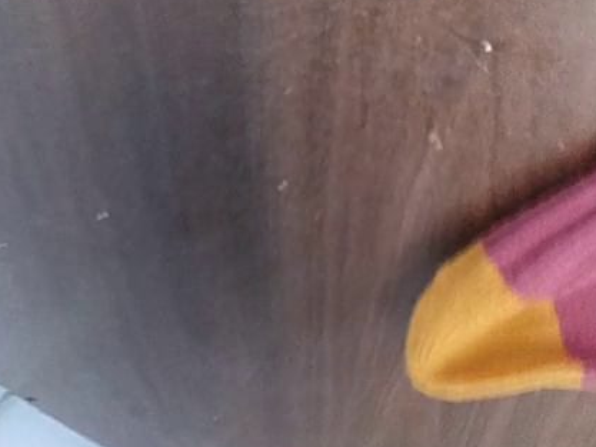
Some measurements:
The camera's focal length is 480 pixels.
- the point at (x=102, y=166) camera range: 17.8 centimeters
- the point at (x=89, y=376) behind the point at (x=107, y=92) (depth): 14.2 centimeters
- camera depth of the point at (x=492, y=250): 11.6 centimeters
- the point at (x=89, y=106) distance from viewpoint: 16.5 centimeters
